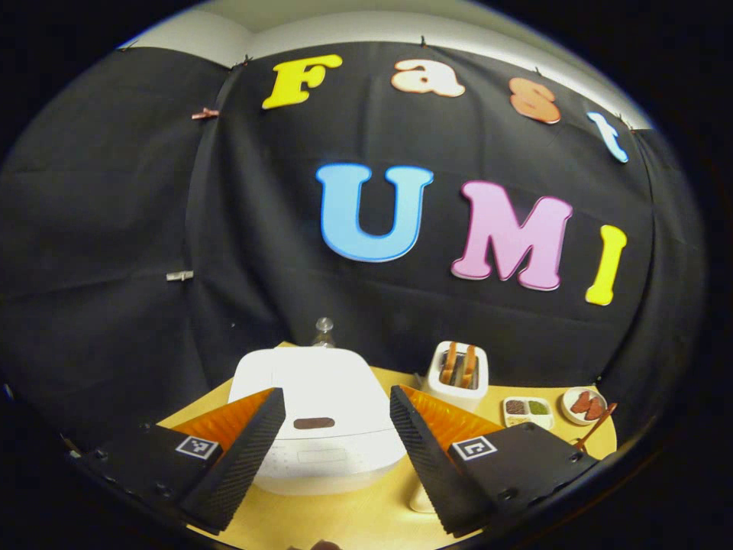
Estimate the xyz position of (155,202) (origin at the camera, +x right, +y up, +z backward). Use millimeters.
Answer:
(-668, 279, -533)

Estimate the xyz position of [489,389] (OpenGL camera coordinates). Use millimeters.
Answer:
(373, -371, -573)

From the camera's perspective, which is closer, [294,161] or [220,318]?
[294,161]

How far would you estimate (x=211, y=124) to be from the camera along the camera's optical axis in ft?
1.990

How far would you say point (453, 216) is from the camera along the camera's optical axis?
1.982 feet

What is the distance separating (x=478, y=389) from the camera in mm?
374

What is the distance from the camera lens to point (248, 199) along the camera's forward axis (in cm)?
66.1

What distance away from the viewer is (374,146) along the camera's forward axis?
0.600 m

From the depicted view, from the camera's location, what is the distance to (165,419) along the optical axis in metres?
0.293

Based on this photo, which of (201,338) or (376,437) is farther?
(201,338)

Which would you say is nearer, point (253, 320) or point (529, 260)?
point (529, 260)

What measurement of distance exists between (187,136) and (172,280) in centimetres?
60.7

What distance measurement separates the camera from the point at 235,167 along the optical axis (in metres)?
0.640

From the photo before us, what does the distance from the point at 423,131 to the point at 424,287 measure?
50.4cm

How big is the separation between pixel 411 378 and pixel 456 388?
0.283 metres

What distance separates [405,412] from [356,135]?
728 millimetres

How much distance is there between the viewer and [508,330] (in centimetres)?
61.5
